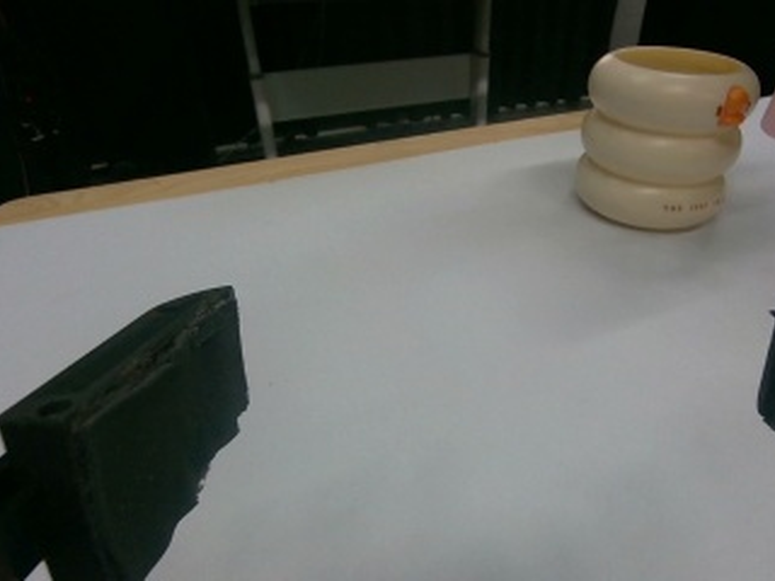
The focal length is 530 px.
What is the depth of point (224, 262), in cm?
31.2
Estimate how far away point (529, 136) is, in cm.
49.6
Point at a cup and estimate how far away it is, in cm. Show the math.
Location: (672, 93)
Opposite edges: (582, 126), (740, 149)
Size in pixels = sqrt((740 - 582)^2 + (149 - 126)^2) = 160 px
Actual size ≈ 9.8 cm
Distance from the camera = focal length * actual size / size in pixels = 530 * 9.8 / 160 = 32.5 cm
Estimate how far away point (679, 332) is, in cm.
26.7
